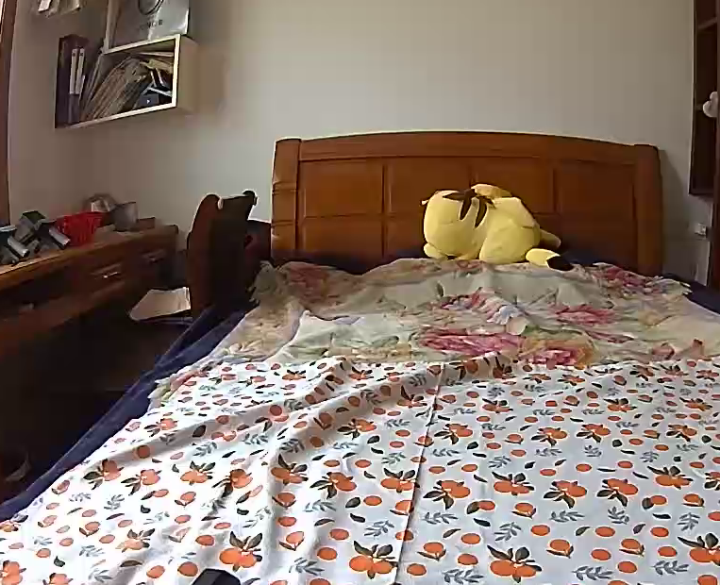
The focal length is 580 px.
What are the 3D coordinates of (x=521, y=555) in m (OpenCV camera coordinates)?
(0.141, 0.234, 0.469)

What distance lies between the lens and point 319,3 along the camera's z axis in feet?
6.33

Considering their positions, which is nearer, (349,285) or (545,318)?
(545,318)

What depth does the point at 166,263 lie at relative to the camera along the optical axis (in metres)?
1.98

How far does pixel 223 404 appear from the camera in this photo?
3.007 ft

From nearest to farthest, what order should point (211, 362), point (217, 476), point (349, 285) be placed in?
point (217, 476) < point (211, 362) < point (349, 285)

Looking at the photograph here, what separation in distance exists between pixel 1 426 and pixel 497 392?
112.6cm

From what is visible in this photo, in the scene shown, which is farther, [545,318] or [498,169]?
[498,169]

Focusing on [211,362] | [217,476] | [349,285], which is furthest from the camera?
[349,285]

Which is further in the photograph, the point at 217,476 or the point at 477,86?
the point at 477,86

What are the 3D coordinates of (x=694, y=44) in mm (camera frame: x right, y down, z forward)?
(1192, -1030, 1836)

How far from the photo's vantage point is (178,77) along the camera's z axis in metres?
1.89

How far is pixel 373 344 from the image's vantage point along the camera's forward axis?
121.1 cm

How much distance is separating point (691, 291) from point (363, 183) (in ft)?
3.67

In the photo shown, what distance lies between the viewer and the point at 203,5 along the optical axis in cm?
194.5

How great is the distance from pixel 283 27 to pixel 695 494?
1961mm

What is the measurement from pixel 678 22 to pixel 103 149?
2.21 metres

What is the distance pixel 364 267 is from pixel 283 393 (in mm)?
940

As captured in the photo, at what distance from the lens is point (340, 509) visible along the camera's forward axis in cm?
57.4

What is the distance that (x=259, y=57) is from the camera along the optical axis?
1974mm

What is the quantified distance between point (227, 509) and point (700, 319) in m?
1.06

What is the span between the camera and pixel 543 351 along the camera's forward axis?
108.3cm

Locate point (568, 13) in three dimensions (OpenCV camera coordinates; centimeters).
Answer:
(68.8, -106.3, 187.9)
